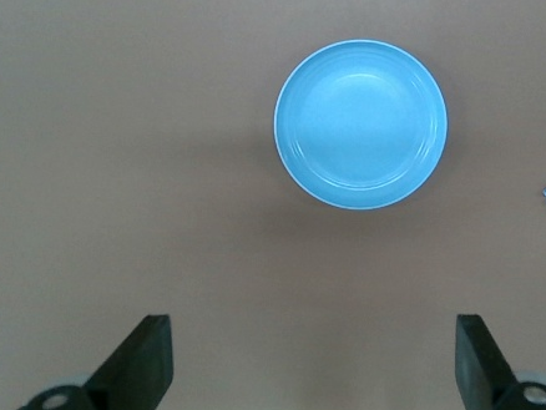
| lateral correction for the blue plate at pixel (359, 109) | right |
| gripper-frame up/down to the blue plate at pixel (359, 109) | up 7cm |
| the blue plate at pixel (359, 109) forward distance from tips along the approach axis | 41cm |
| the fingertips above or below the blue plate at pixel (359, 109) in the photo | below |
